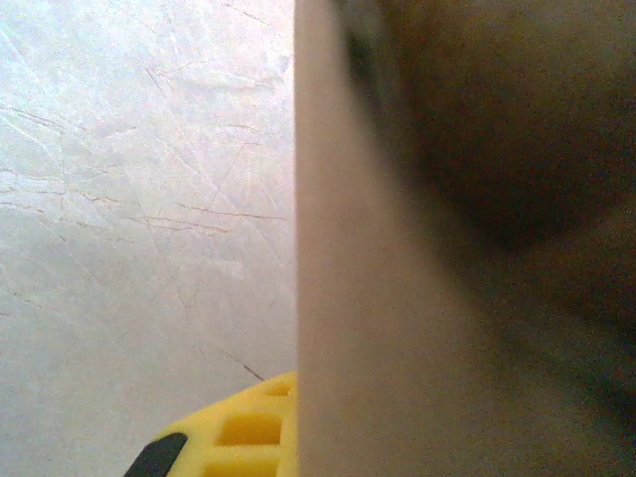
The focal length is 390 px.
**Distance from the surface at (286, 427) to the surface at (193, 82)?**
roughly 12.4 cm

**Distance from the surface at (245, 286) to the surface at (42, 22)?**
roughly 10.0 cm

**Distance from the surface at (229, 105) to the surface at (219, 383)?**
roughly 10.3 cm

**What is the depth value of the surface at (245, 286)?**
roughly 14.3 cm

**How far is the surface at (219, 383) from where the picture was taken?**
roughly 12.8 cm

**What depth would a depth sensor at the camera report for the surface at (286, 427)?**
roughly 6.6 cm

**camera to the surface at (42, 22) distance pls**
roughly 10.9 cm

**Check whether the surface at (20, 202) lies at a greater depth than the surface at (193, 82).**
no

